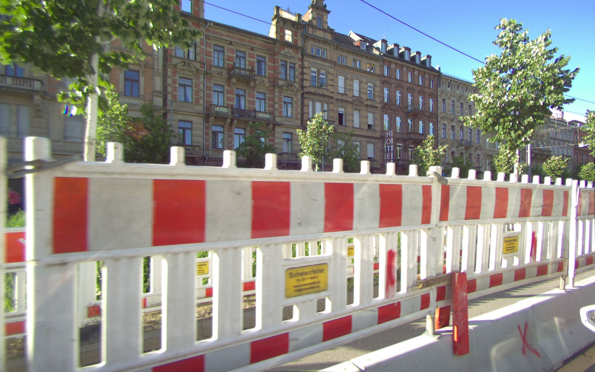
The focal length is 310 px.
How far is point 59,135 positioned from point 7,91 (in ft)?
13.2

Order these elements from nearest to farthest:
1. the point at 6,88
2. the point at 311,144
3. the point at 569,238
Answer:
the point at 569,238, the point at 311,144, the point at 6,88

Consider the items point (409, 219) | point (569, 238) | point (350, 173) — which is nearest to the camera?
point (409, 219)

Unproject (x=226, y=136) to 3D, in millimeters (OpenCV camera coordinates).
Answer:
(-7179, -4810, 29815)

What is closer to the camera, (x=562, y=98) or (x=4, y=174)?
(x=562, y=98)

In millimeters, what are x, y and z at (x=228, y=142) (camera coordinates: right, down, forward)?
(-7025, -4343, 29992)

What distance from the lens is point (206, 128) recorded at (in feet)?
94.8

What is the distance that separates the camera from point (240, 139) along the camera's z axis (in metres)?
31.4

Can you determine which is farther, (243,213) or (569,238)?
(243,213)

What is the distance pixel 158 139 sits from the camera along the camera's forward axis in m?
21.1

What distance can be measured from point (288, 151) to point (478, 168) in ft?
116

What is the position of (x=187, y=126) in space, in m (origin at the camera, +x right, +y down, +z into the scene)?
(-10.36, -5.45, 28.07)

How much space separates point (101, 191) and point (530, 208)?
92.5 ft

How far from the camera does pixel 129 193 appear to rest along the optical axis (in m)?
26.0

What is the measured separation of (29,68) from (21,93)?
26261 millimetres

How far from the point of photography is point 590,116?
14.4m

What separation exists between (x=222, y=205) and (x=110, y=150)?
2825 cm

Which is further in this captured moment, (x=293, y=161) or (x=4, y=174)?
(x=293, y=161)

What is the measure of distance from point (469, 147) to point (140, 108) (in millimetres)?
47053

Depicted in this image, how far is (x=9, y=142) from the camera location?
71.8ft

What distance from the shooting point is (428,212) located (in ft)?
6.57

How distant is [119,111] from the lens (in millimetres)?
12287

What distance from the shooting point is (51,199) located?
23.4 meters
